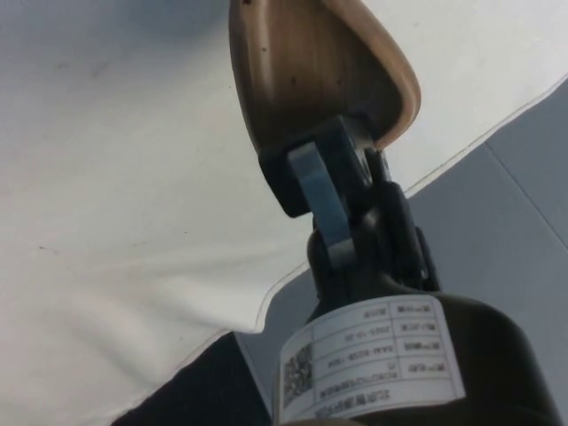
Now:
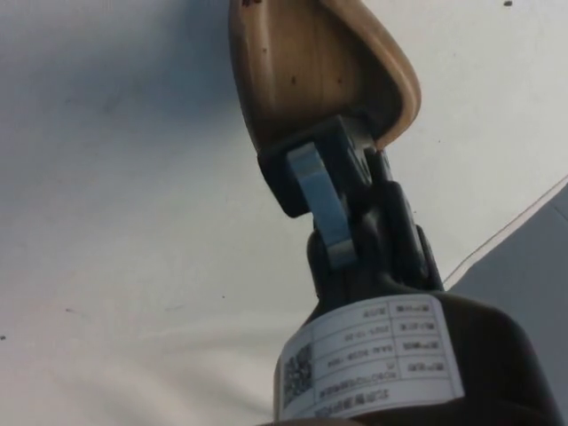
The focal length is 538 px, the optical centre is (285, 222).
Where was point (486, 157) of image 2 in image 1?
[441, 111]
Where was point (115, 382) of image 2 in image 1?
[82, 307]
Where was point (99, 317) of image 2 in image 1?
[72, 253]
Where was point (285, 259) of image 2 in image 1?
[250, 200]
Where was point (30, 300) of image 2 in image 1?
[7, 239]
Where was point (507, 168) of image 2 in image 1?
[457, 120]
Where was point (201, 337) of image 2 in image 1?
[165, 268]
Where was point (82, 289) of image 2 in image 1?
[57, 229]
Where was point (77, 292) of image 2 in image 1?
[53, 232]
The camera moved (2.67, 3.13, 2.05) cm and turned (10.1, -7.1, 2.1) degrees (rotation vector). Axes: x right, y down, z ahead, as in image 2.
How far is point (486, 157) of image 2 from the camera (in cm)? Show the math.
Same point in image 1: (441, 111)
Lens distortion: small
Corrected for the turn = (441, 111) rotated by (-10.1, 7.1, -2.1) degrees = (510, 198)
Shift in y = 198 − 157 = 41 px
Pixels from centre = 198 − 222 = -24 px
Depth = (focal length × move down − pixels from centre × move ahead) / shift = (538 × 3.13 − (-24) × 2.05) / 41 = (1683.94 − (-49.2)) / 41 = 1733.14 / 41 = 42.3 cm
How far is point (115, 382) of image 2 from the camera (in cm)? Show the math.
Same point in image 1: (82, 307)
Lens distortion: small
Corrected for the turn = (82, 307) rotated by (-10.1, 7.1, -2.1) degrees = (153, 409)
Shift in x = 153 − 115 = 38 px
Pixels from centre = 153 − 285 = -132 px
Depth = (focal length × move right − pixels from centre × move ahead) / shift = (538 × 2.67 − (-132) × 2.05) / 38 = (1436.46 − (-270.6)) / 38 = 1707.06 / 38 = 44.9 cm
